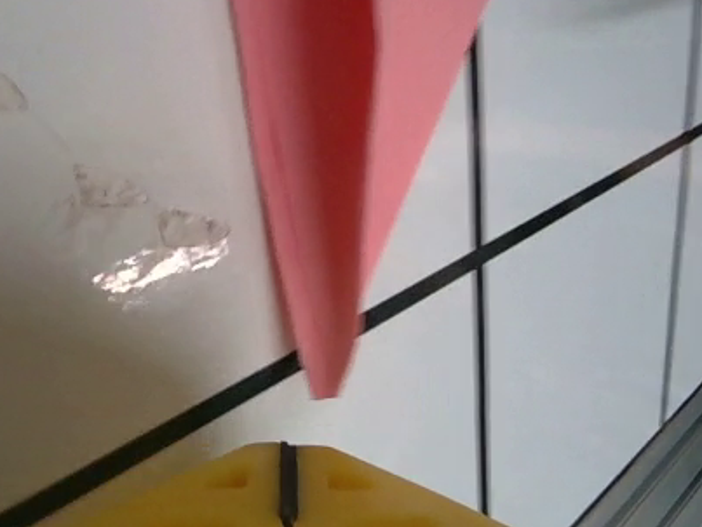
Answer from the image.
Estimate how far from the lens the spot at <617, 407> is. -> Roughly 21.1 cm.
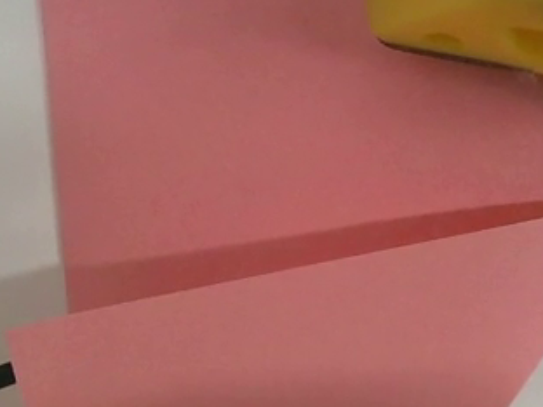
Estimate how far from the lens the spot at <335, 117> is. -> Roughly 12.7 cm.
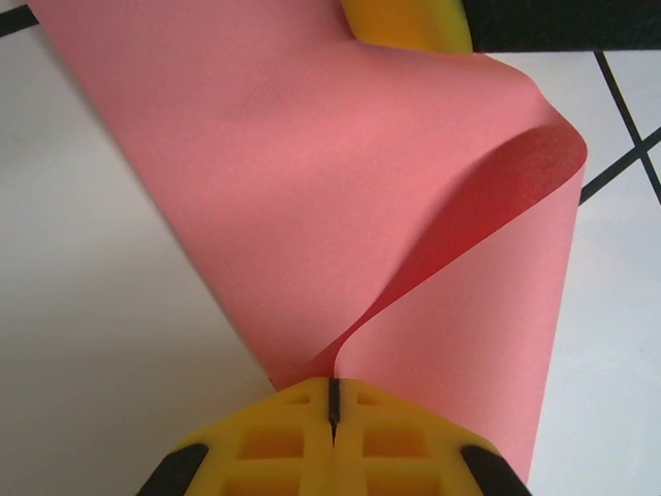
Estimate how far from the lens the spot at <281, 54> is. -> Roughly 9.2 cm.
